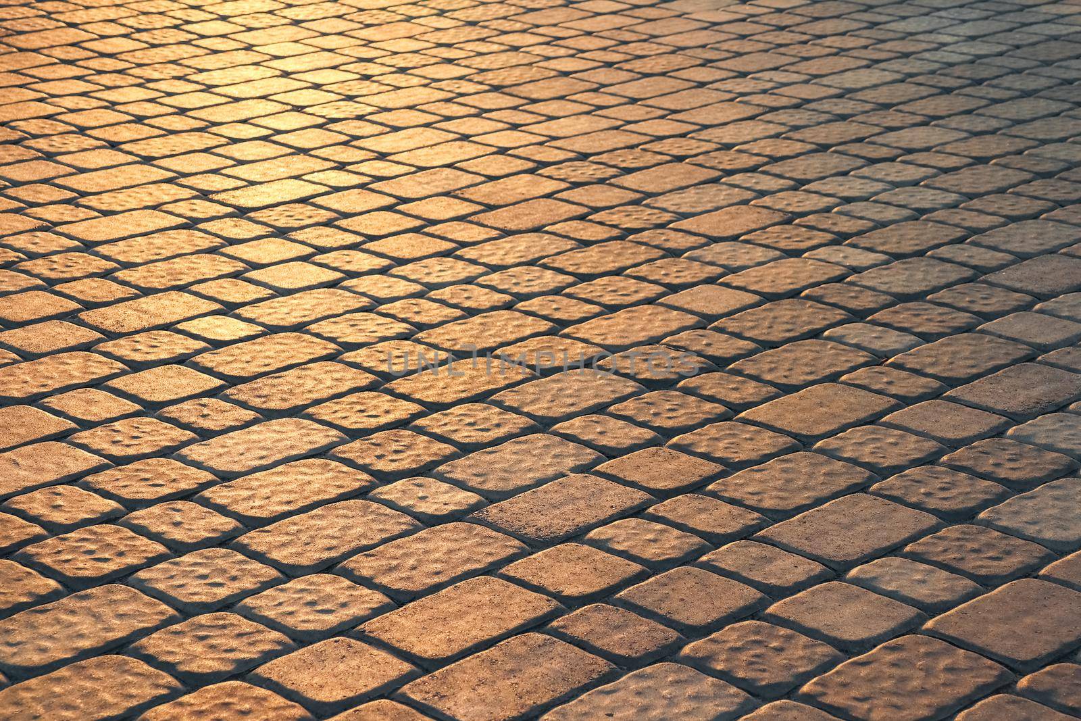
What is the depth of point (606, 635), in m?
3.273
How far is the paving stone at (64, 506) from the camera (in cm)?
376.4
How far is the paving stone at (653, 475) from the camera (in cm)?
400.4
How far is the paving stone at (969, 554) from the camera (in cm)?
360.4
